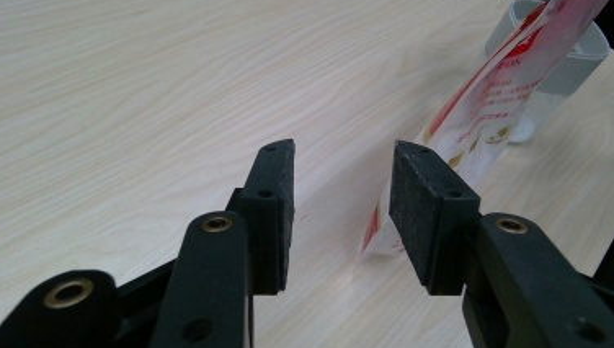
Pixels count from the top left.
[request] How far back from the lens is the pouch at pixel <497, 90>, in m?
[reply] 0.138
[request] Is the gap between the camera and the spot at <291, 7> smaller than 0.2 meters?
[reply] no
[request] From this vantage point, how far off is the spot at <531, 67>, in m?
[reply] 0.139
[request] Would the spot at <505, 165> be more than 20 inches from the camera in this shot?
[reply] no
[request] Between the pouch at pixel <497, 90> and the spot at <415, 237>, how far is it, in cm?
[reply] 8.3
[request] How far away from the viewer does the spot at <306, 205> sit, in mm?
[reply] 275
